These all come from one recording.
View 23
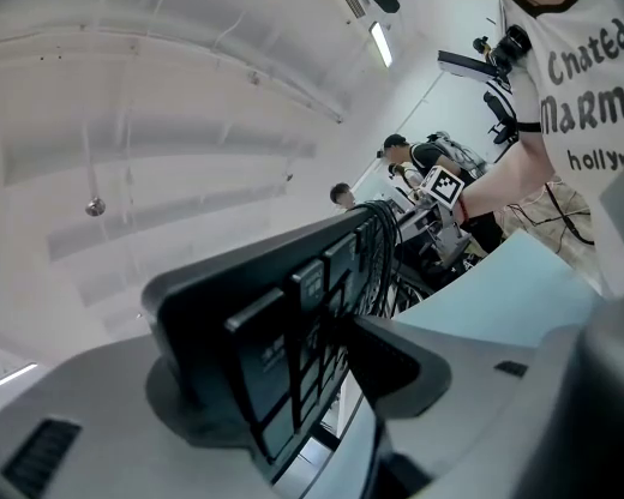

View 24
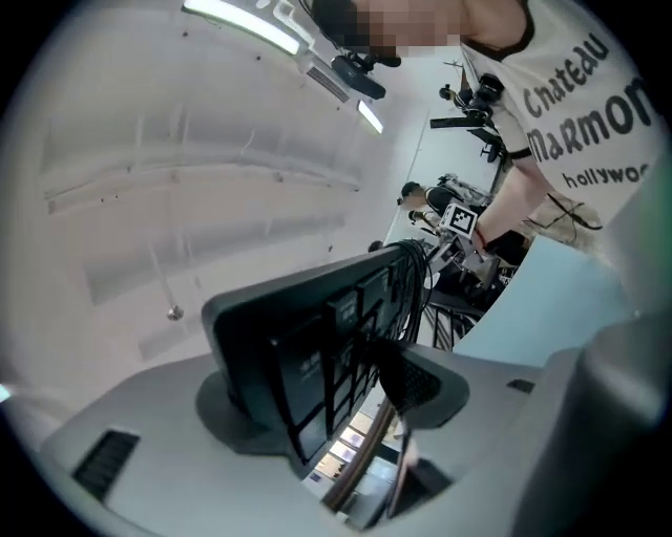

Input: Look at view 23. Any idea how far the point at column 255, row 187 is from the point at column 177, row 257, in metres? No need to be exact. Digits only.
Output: 2.5
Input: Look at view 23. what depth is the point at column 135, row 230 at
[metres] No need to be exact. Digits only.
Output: 2.2
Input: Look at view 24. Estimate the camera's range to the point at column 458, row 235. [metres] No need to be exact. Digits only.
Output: 0.3
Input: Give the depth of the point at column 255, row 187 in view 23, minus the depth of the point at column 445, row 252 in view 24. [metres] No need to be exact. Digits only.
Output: 3.6
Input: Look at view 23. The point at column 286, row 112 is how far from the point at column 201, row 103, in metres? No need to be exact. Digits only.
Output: 1.6
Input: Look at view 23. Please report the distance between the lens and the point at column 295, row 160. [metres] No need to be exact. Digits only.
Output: 4.2
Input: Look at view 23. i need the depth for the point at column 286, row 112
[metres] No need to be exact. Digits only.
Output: 2.8
